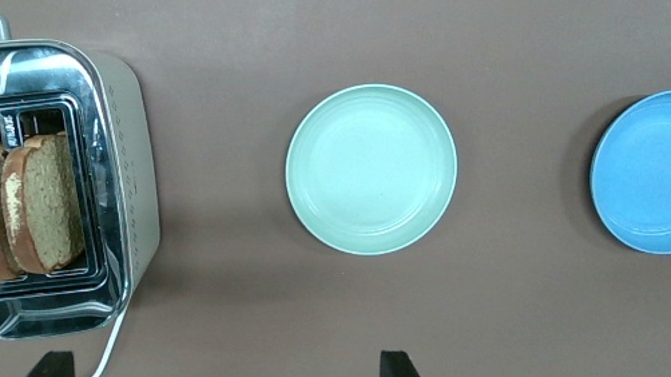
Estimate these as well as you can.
The side of the image the toaster must move toward to reach the blue plate located at column 639, row 159 is the right.
Since the slice won't move, the blue plate located at column 639, row 159 must go to the left in the image to meet it.
The way the blue plate located at column 639, row 159 must go, vertically in the frame, to land at the toaster is up.
Judged by distance to the camera, the toaster versus the blue plate located at column 639, row 159 is closer.
the depth move for the slice to reach the blue plate located at column 639, row 159, relative to the camera, is farther
The vertical direction in the picture that takes the toaster to the slice is down.
